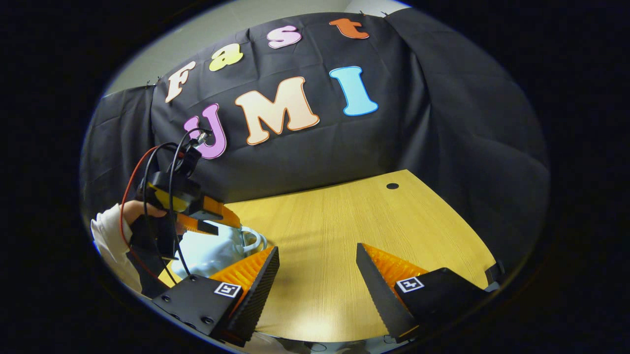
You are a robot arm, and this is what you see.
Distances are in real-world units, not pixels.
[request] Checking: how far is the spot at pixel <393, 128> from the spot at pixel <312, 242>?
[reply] Just about 68.3 centimetres.
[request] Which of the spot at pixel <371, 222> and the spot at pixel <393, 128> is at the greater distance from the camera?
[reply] I'd go with the spot at pixel <393, 128>.
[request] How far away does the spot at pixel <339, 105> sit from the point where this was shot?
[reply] It's 64.1 centimetres away.
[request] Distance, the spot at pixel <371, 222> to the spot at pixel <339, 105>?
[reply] Roughly 58.0 centimetres.
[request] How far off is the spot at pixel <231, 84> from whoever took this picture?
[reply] Around 58.8 centimetres.
